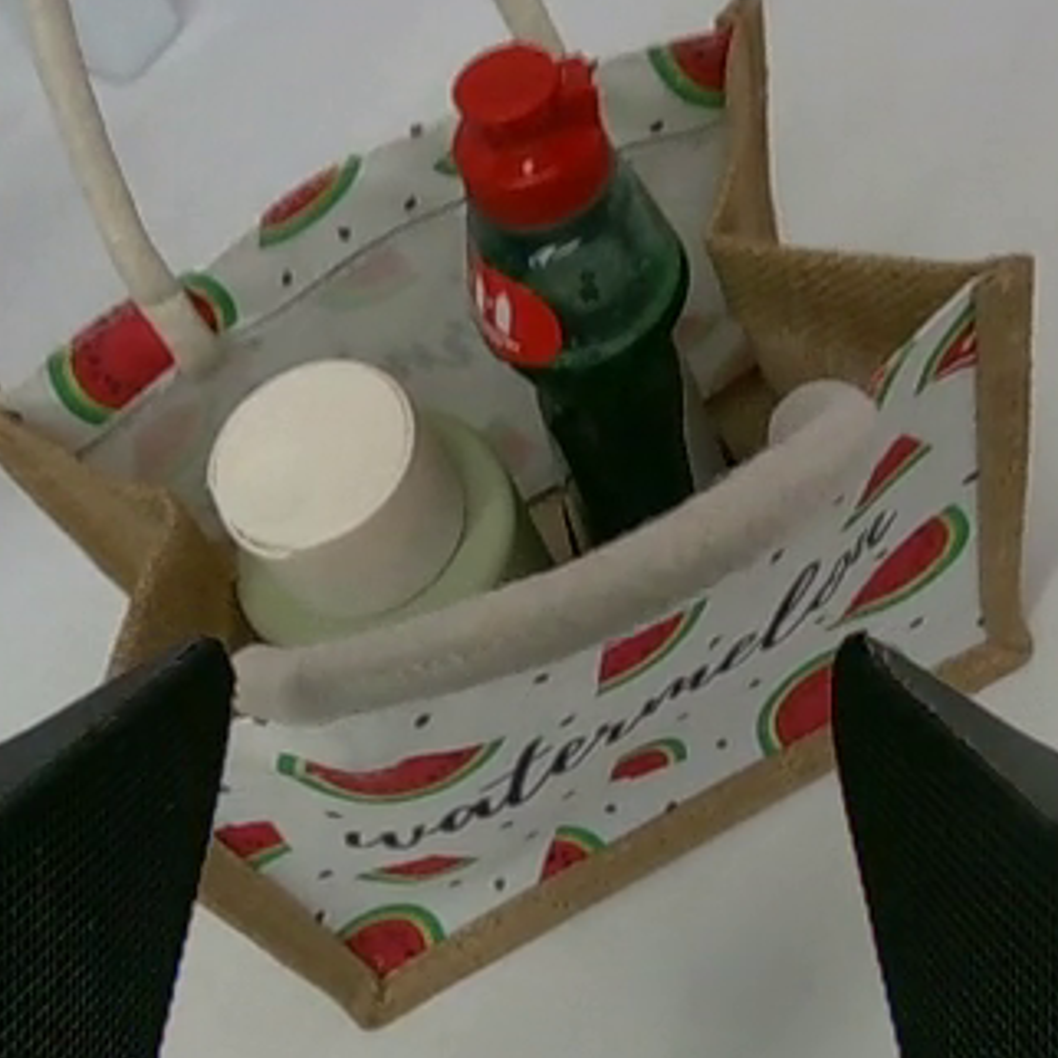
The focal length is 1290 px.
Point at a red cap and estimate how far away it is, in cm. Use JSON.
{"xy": [533, 146], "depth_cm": 24.4}
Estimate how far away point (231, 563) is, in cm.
29.1
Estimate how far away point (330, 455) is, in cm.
27.1
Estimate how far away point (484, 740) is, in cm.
26.3
